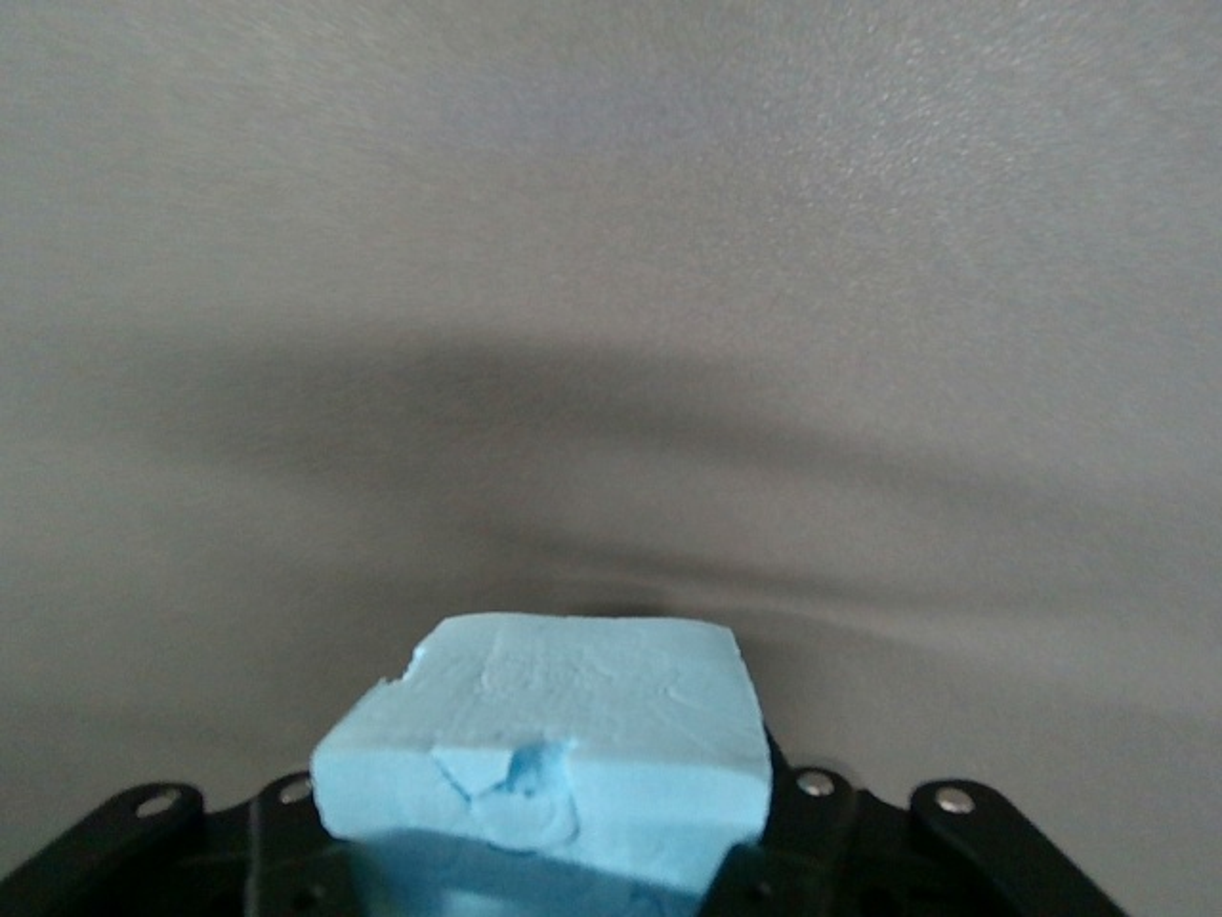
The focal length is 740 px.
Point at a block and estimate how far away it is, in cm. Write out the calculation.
Location: (554, 765)
Opposite edges: (312, 765), (768, 765)
Size in pixels = 768 - 312 = 456 px
Physical size: about 6.4 cm
Distance from the camera = focal length * physical size / size in pixels = 740 * 6.4 / 456 = 10.4 cm
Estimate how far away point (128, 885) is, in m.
0.093
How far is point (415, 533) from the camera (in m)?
0.183
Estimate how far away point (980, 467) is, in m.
0.166
